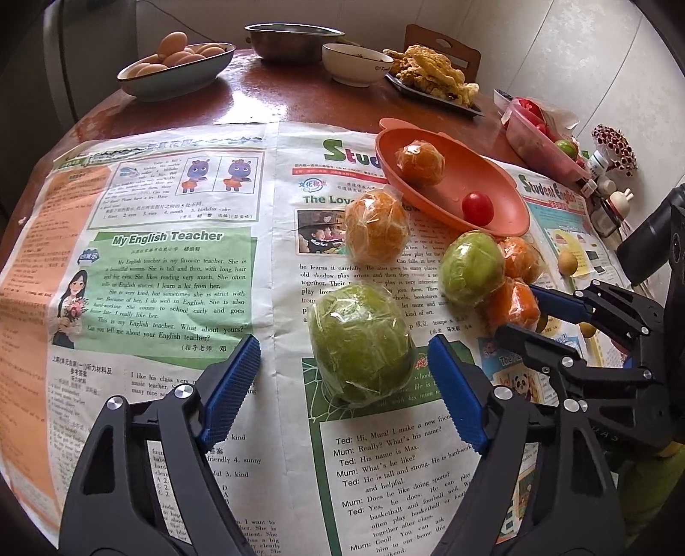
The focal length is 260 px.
open gripper how much for the plastic-wrapped green fruit at column 362, row 346 (cm)? Roughly is fine.
=> That'd be about 4 cm.
How much is the width of the plastic-wrapped orange at column 376, row 223 (cm)? Roughly is fine.
=> 3 cm wide.
need distance the white food bowl at column 355, row 66 to the plastic-wrapped green fruit at column 362, row 346
Measure in cm. Roughly is fine.
=> It's about 38 cm.
